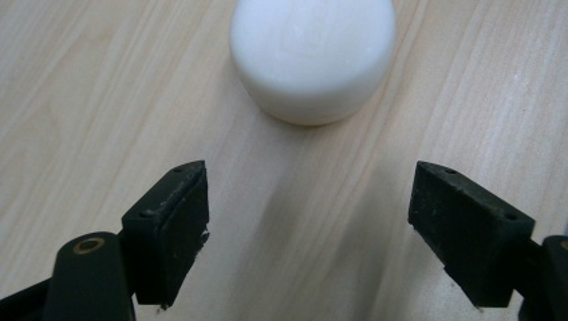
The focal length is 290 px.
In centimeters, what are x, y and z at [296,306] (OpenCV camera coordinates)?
(0.5, 6.3, 12.4)

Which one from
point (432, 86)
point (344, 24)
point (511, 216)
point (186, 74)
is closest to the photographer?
point (511, 216)

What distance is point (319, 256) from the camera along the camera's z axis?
0.127 m

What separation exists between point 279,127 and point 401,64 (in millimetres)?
65

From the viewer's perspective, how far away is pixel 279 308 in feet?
0.412

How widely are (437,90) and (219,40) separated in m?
0.112

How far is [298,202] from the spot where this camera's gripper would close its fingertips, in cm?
2.2

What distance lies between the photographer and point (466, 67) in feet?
0.430

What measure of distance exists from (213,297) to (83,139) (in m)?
0.110

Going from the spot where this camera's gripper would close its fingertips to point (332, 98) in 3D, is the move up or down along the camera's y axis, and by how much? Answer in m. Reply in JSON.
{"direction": "up", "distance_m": 0.030}

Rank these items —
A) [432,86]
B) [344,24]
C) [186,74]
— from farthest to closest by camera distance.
[186,74] → [432,86] → [344,24]

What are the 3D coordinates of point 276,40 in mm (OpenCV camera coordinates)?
(-3, -45, 108)

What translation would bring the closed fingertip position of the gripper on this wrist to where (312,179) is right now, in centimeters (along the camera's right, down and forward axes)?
(0.4, 0.1, 2.0)

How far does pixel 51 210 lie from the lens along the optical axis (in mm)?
153

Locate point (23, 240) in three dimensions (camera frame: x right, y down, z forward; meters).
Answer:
(-0.138, 0.042, 0.153)

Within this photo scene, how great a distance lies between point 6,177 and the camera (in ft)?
0.531

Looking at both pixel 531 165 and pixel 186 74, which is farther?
pixel 186 74

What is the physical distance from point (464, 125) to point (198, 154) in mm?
123

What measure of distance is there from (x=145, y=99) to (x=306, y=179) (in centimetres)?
9.7

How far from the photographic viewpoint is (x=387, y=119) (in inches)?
5.23

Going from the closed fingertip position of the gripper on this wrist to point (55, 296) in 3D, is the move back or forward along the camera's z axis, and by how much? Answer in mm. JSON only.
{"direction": "back", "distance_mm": 63}

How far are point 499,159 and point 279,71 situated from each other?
9.9cm

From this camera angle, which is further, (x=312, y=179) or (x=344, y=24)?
(x=312, y=179)

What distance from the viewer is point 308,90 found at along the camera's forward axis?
10.3 cm

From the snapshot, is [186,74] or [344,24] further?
[186,74]

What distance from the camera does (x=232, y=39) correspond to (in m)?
0.114

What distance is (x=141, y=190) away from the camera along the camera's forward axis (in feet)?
0.481
